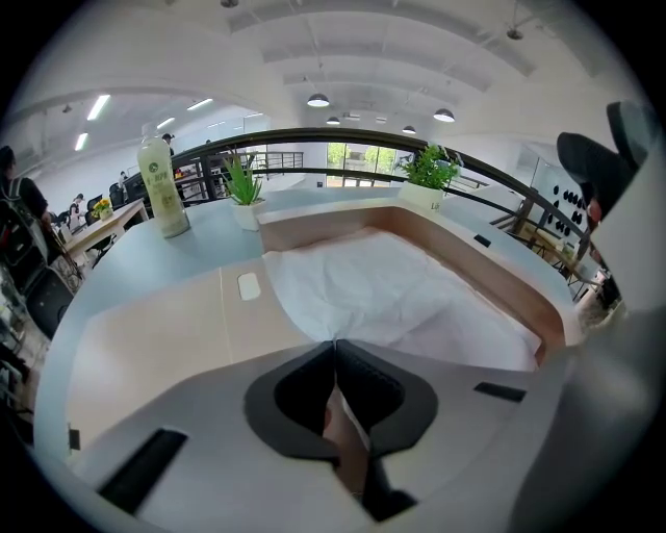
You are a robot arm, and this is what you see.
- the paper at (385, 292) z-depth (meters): 0.133
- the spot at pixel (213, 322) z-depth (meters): 0.114
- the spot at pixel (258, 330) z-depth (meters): 0.114
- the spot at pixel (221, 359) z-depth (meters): 0.091
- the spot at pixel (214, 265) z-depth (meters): 0.172
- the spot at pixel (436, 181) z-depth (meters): 0.305
